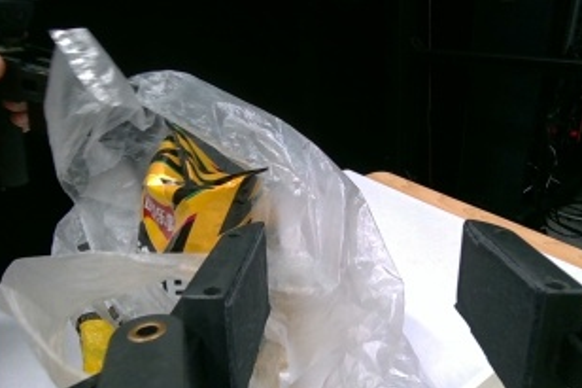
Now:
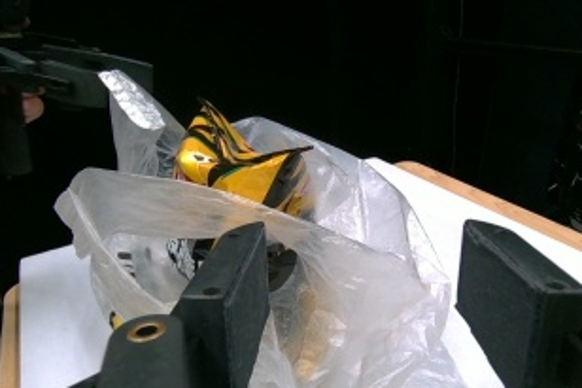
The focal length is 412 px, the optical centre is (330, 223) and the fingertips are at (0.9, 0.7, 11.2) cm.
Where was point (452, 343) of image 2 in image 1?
[417, 345]
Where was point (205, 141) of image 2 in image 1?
[171, 163]
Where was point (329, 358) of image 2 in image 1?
[291, 366]
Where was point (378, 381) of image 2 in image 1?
[346, 386]
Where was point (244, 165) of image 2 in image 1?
[208, 187]
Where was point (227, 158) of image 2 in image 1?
[193, 179]
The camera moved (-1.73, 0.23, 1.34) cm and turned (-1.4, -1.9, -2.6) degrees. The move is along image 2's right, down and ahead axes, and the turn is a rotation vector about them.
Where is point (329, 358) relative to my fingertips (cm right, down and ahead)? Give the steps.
In image 1: (291, 366)
Lens distortion: small
With the camera's turn undone = (291, 366) rotated by (1.4, 1.9, 2.6) degrees = (299, 353)
Parallax in x = 299 - 329 = -30 px
Pixels from centre = 299 - 330 = -31 px
Depth = (focal length · move right - pixels from centre · move ahead) / parallax = (412 · (-1.73) - (-31) · 1.34) / (-30) = (-712.76 - (-41.54)) / (-30) = -671.22 / (-30) = 22.4 cm
Right of the camera = (x - centre x) · depth / focal length = (329 - 330) · 22.4 / 412 = -0.1 cm
Down from the camera = (y - centre y) · depth / focal length = (358 - 223) · 22.4 / 412 = 7.3 cm
From the fingertips = (right, down, depth) - fingertips = (-0.1, 7.3, 22.4) - (0.9, 0.7, 11.2) = (-1.0, 6.6, 11.2) cm
If I closed now, would that point be between the fingertips? no
